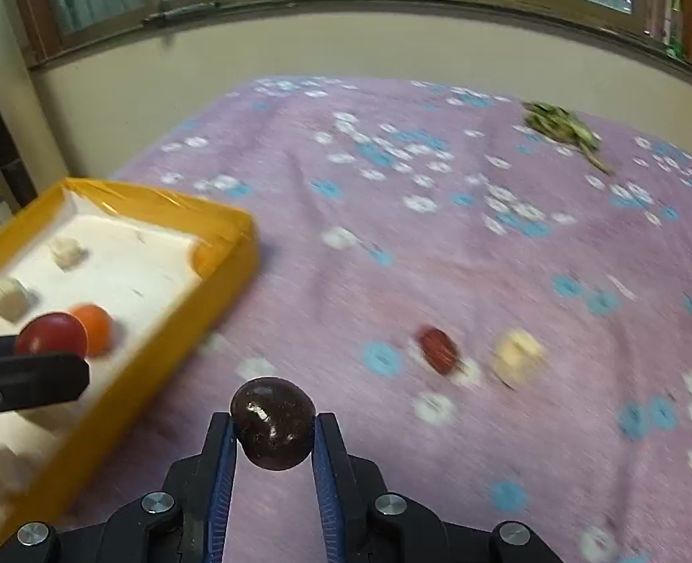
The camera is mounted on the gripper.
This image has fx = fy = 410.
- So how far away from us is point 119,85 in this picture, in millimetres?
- 1385 millimetres
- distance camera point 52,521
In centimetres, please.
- 14.2 centimetres
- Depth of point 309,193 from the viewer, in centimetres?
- 36.3 centimetres
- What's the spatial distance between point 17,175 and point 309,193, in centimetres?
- 172.9 centimetres
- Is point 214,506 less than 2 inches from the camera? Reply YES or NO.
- NO
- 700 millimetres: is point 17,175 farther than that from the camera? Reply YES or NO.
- YES
